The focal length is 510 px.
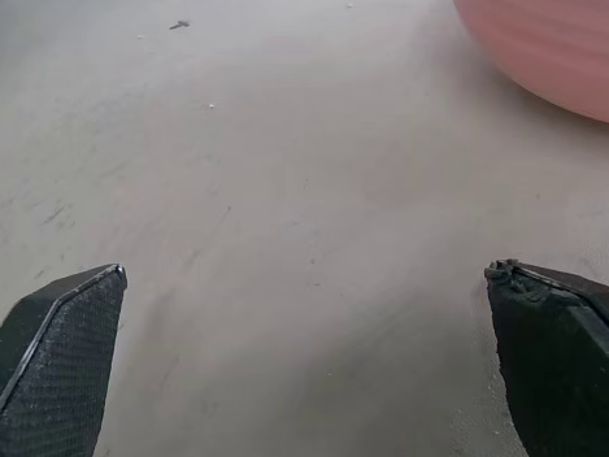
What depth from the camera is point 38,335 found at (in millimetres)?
64

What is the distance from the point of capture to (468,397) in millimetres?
101

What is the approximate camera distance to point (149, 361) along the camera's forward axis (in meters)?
0.11

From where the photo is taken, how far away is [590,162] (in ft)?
0.46

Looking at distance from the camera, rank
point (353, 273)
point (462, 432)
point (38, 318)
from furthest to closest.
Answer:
point (353, 273) → point (462, 432) → point (38, 318)

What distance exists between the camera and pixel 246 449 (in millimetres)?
98

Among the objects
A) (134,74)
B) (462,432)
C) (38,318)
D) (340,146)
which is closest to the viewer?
(38,318)

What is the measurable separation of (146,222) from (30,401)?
87mm

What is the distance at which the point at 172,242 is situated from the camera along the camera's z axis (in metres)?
0.14

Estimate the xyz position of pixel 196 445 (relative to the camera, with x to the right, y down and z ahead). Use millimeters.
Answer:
(-21, 43, 98)

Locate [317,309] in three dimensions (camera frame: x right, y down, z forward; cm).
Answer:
(0.3, 1.9, 11.8)

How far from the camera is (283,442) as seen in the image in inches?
3.87

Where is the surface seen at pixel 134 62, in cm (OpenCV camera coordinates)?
(-6.9, -6.8, 20.4)

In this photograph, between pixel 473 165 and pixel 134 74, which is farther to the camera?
pixel 134 74

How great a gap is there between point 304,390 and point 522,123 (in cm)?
10.1

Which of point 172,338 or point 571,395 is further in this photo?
point 172,338

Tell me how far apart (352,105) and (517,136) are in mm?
50

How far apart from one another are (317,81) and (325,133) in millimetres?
29

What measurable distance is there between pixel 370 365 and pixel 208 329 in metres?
0.04

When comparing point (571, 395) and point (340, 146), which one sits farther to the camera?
point (340, 146)

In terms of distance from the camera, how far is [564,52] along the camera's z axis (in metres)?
0.13

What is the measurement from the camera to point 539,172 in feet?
0.46

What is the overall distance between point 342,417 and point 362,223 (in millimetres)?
51
